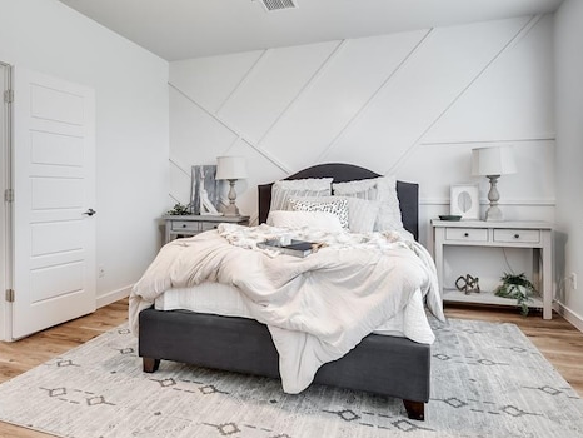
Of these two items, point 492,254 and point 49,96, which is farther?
point 492,254

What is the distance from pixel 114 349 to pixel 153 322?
70 cm

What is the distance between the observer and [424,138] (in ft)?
13.5

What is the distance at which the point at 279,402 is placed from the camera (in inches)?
83.0

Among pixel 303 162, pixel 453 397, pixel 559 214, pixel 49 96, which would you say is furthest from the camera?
pixel 303 162

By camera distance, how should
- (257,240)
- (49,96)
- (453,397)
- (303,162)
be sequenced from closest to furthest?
(453,397) < (257,240) < (49,96) < (303,162)

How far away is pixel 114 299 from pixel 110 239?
0.62 meters

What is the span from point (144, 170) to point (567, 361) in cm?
410

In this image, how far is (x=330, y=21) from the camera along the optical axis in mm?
3753

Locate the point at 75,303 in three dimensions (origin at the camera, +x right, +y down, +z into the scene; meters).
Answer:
(-1.89, 0.73, 3.44)

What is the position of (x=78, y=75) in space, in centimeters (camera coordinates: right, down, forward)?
(-192, -129, 344)

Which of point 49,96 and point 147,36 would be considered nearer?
point 49,96

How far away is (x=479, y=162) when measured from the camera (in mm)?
3700

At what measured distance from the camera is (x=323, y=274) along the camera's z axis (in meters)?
2.07

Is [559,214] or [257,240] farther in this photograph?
[559,214]

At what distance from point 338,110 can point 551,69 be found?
1973 millimetres

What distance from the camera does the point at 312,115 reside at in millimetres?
4381

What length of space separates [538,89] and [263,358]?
11.7 feet

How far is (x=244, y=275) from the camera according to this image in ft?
6.87

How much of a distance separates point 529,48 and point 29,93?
14.4 ft

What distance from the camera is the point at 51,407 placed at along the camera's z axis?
2010 mm

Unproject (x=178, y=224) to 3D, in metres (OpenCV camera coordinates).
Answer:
(-1.26, 0.06, 4.39)

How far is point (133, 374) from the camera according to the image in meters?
2.39
